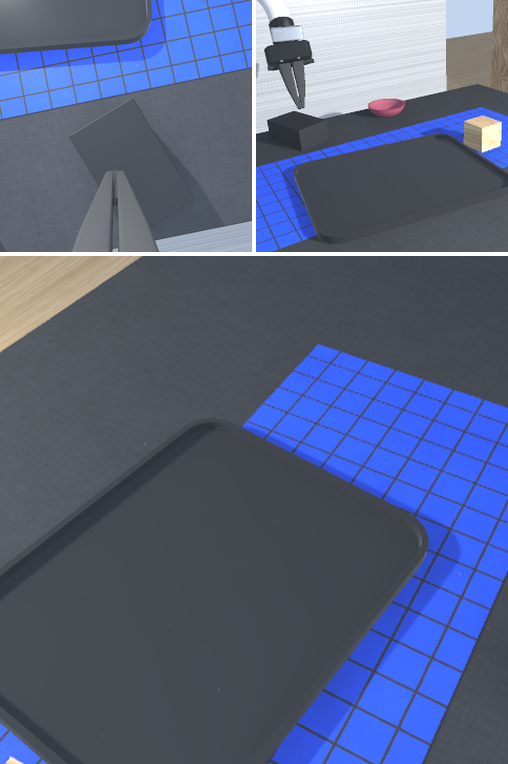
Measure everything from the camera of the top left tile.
Q1. hey which is further back, the box seen at (134, 156) or point (222, 76)
A1. point (222, 76)

Q2. Find the depth of point (10, 28). A rough figure will do.
A2. roughly 201 mm

Q3. How far does point (1, 179) lie from the point of view of this shot? A rough figure will do.
A3. roughly 198 mm

